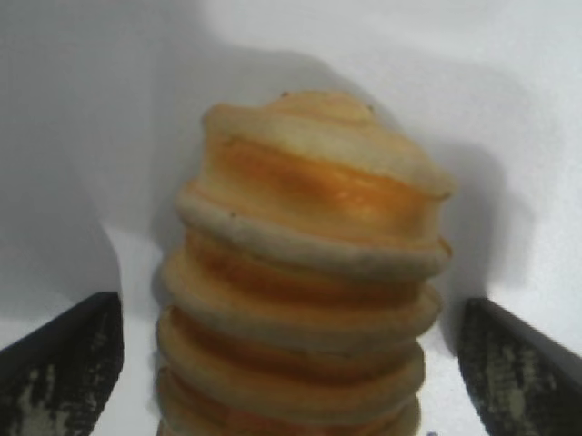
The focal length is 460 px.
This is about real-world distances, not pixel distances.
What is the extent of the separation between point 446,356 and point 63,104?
119 millimetres

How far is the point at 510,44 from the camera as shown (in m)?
0.109

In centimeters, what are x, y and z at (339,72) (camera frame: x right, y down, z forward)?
(1.1, -3.2, 11.1)

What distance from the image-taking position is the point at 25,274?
125mm

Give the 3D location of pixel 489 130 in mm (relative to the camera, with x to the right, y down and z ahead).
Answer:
(47, -19, 114)

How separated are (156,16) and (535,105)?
0.301 feet

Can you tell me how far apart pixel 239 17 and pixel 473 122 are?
0.199 ft

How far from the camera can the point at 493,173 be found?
0.381ft

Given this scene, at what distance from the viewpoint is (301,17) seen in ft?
0.354

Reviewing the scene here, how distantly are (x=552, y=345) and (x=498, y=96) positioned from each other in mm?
57

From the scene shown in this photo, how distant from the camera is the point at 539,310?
0.408ft

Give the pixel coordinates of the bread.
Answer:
[306,272]

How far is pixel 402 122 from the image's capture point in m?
0.113

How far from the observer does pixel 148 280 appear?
0.408 feet

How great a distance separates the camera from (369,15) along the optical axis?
0.353 ft
